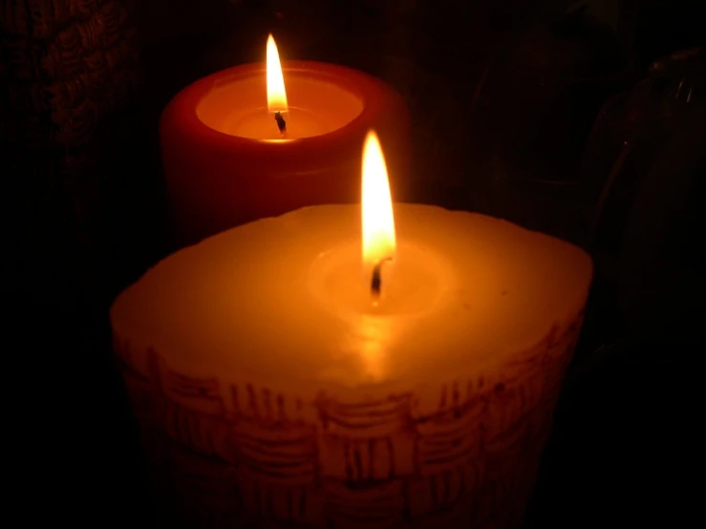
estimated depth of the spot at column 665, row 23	37.4 cm.
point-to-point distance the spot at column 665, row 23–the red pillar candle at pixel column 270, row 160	13.7 cm.
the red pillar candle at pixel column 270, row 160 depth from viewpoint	32.4 cm.
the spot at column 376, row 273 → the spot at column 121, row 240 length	13.3 cm.
